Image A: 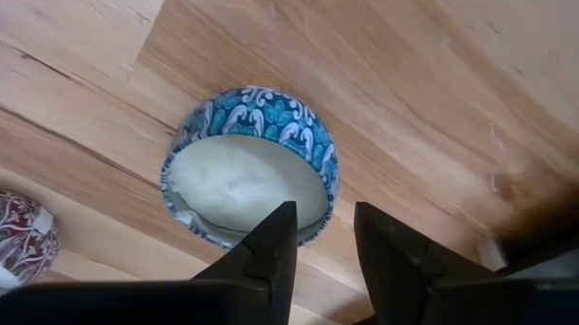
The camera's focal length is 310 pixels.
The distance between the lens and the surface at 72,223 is 7.7 inches.
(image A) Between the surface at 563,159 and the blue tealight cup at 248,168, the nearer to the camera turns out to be the blue tealight cup at 248,168.
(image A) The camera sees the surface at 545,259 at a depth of 5.8 inches.
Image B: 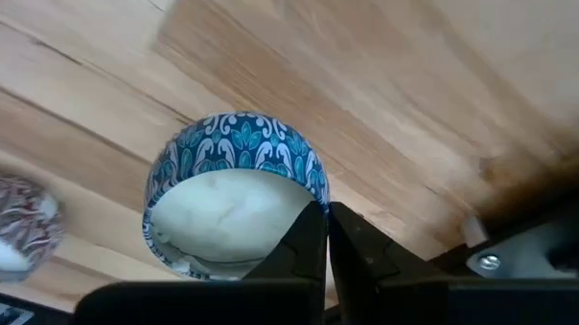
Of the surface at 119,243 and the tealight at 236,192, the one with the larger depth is the surface at 119,243.
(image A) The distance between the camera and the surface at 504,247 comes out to 7.1 inches.
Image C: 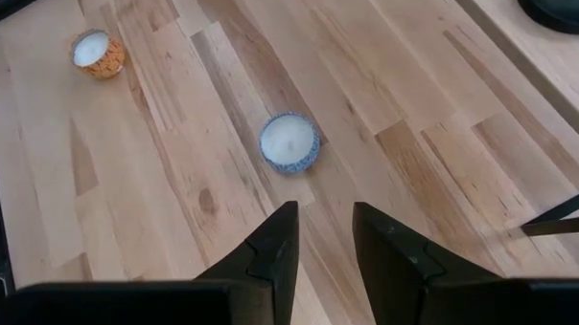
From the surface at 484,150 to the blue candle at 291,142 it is 7.8 inches.
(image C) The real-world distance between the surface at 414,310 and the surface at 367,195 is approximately 10.5 inches.
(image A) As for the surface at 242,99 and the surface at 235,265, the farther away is the surface at 242,99.
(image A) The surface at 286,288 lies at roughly 3.1 inches from the camera.
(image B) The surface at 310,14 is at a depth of 4.7 inches.
